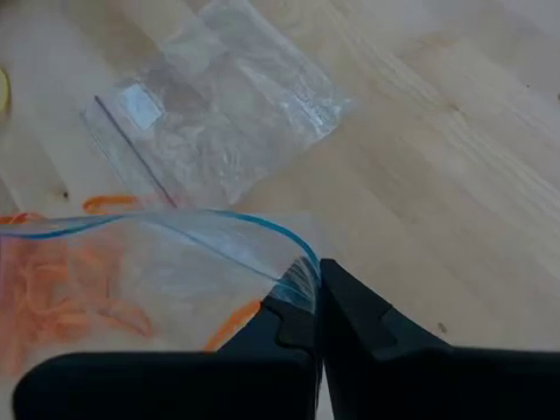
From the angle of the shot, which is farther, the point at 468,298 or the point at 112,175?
the point at 112,175

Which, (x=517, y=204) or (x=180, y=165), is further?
(x=180, y=165)

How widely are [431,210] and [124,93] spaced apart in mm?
262

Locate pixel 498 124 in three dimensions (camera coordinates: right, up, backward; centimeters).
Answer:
(15.0, 5.9, -25.9)

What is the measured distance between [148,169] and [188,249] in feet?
0.245

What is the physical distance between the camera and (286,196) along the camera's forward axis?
0.268 m

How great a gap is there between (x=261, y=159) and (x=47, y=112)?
203 mm

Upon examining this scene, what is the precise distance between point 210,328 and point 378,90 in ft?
0.682

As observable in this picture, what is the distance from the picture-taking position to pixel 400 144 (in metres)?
0.266

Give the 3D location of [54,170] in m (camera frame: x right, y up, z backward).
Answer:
(-0.187, 0.032, -0.306)

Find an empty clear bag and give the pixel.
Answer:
(216,98)

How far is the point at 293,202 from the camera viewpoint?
26.6 centimetres

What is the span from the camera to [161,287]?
0.851 ft

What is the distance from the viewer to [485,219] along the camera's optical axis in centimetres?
24.2

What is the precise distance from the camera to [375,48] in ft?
0.958

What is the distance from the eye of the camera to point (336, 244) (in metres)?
0.253

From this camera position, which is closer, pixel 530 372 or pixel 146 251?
pixel 530 372

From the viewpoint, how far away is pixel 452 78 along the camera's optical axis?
0.901ft
